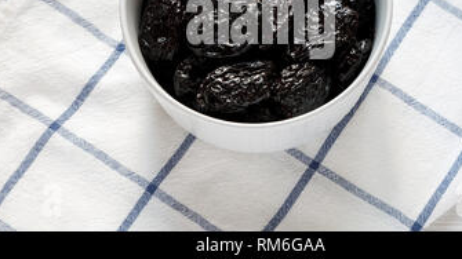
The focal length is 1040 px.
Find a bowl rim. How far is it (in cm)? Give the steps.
Pixel: (254, 126)
Edge pixels: (119, 10), (389, 18)
Apparent size = sqrt((389 - 119)^2 + (18 - 10)^2) = 270 px
Real size ≈ 12.0 cm
Distance = focal length * real size / apparent size = 1040 * 12.0 / 270 = 46.2 cm
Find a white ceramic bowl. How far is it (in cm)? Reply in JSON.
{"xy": [264, 130], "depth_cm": 45.5}
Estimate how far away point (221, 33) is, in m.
0.459
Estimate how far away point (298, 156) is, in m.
0.511
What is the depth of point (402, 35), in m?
0.529
